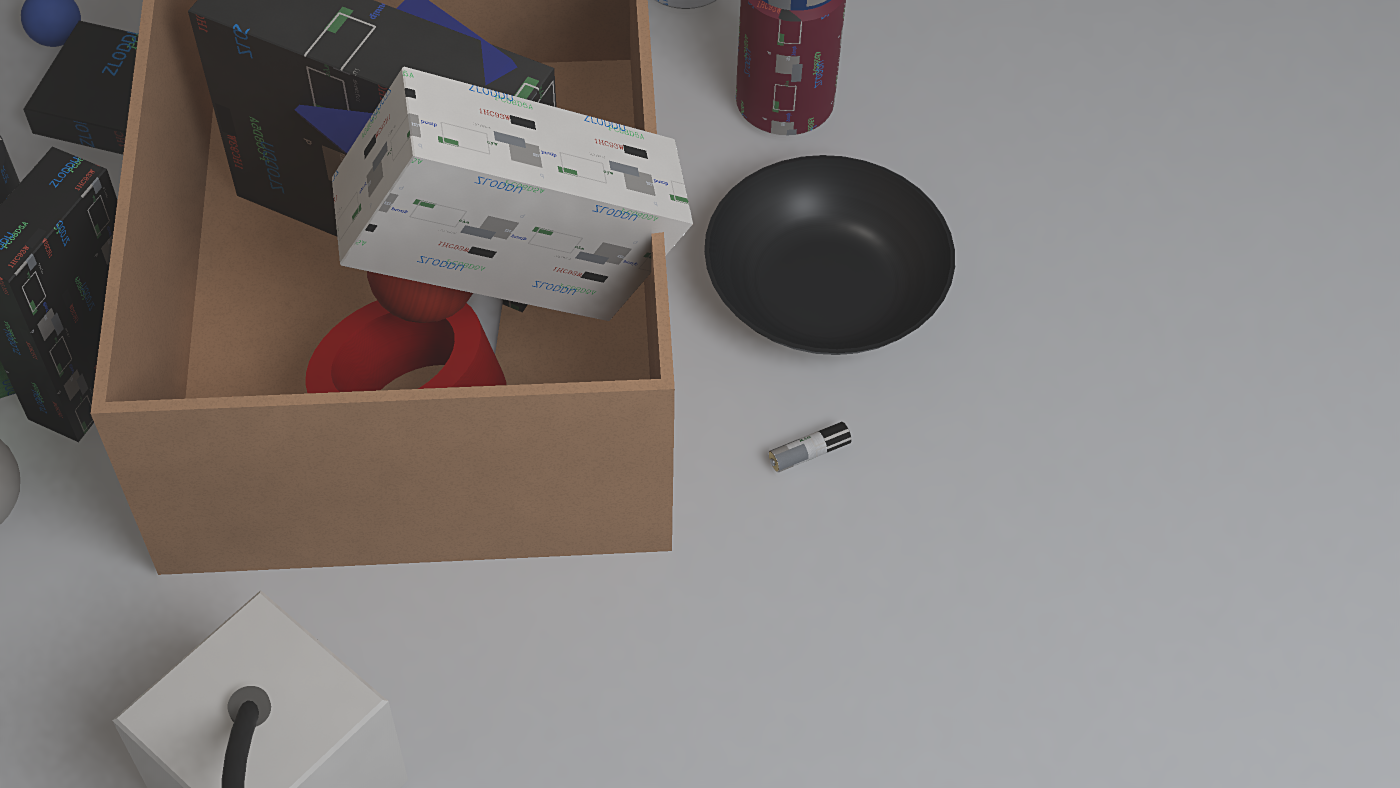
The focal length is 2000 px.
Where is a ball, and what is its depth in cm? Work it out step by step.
Position in the image: (49, 20)
Edges: (22, 23), (76, 23)
Span in pixels = 76 − 22 = 54 px
Physical span ≈ 3.6 cm
Depth = focal length × physical span / span in pixels = 2000 × 3.6 / 54 = 133.3 cm
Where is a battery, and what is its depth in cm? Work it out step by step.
Position in the image: (810, 447)
Edges: (771, 462), (849, 431)
Span in pixels = √((849 − 771)² + (462 − 431)²) = 84 px
Physical span ≈ 5.3 cm
Depth = focal length × physical span / span in pixels = 2000 × 5.3 / 84 = 126.2 cm
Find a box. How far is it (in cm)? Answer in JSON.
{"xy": [55, 287], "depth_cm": 112.9}
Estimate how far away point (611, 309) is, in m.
1.154
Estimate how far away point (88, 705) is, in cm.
112.0
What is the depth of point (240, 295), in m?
1.279
